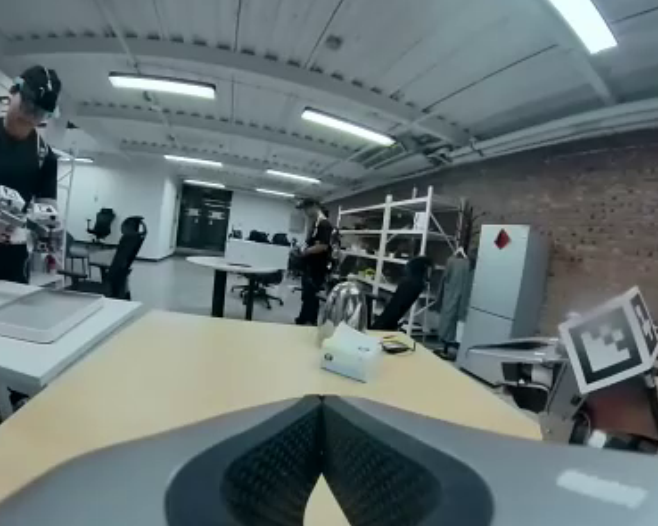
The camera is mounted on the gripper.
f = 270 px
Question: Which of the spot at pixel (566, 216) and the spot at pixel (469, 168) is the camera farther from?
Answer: The spot at pixel (469, 168)

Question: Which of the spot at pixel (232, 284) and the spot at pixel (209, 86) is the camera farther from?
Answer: The spot at pixel (232, 284)

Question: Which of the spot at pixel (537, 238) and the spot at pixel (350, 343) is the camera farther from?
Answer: The spot at pixel (537, 238)

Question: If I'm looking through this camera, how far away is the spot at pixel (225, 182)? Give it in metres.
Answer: 5.01 m

